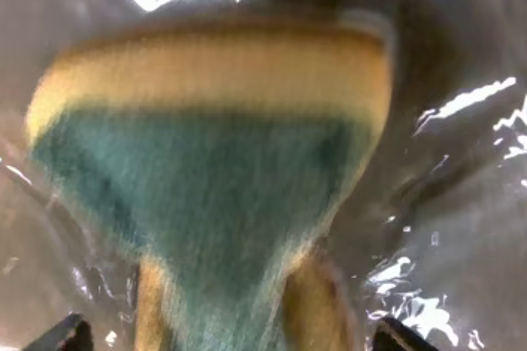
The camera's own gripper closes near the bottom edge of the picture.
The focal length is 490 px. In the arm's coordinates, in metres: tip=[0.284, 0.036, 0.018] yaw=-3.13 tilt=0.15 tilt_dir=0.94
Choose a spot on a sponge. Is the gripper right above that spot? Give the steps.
Sponge: pixel (206, 120)
Where the gripper would land: (229, 341)
Gap right in the image ≈ -0.004 m
Gap up in the image ≈ 0.044 m
Image right, in the arm's axes = (cos(yaw), sin(yaw)) = (cos(-3.13), sin(-3.13)) = (-1.000, -0.012)
Image up, in the arm's axes = (-sin(yaw), cos(yaw)) = (0.012, -1.000)
Move = gap right × image right + gap up × image up = -0.004 × (-1.000, -0.012) + 0.044 × (0.012, -1.000) = (0.005, -0.044) m
Goal = tip + move = (0.284, 0.036) + (0.005, -0.044) = (0.289, -0.008) m
Length of the move = √(0.005² + (-0.044)²) = 0.044 m
Lined up (within 0.02 m)? 0.044 ≥ 0.02, so no
